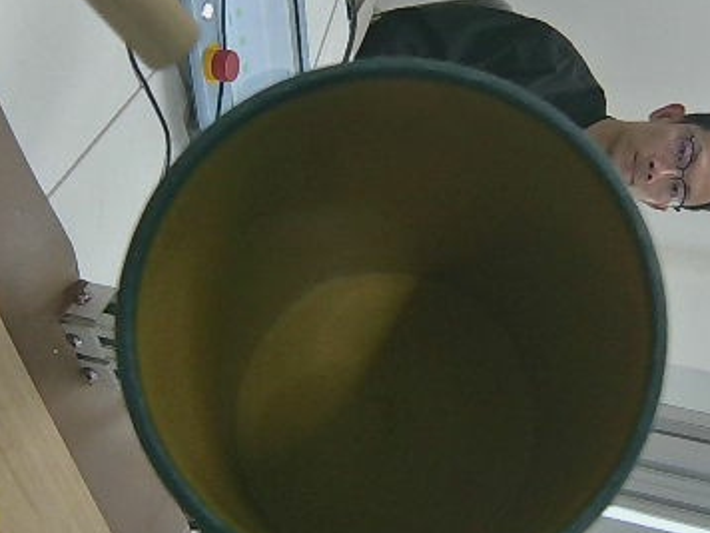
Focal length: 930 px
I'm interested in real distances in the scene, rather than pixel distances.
Length of the straight line joining the spot at [579, 440] and the spot at [381, 214]? Answer in a sentence.
The distance is about 0.049 meters.
how far is the spot at [679, 186] from the spot at [533, 456] in real life
Tell me briefly.
About 1.606 meters, straight-line.
Which is nearer to us in this shot, the spot at [381, 214] or the spot at [605, 186]? Answer in a sentence.
The spot at [605, 186] is the nearer one.
depth of the spot at [533, 456]
Tell me briefly.
Maybe 0.158 meters.
Let me know the depth of the spot at [579, 440]. Tell me briefly.
About 0.137 meters.
i need the depth for the spot at [88, 14]
Answer in a sentence.
Its depth is about 0.703 meters.
